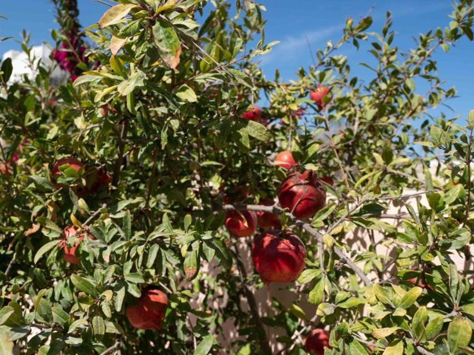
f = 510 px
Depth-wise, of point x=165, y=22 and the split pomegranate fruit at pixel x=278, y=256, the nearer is point x=165, y=22.
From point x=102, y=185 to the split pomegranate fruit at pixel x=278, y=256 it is 12 in.
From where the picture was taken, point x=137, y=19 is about 22 in away.
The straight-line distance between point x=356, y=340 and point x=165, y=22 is 16 in.
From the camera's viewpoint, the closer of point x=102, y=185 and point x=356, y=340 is point x=356, y=340.
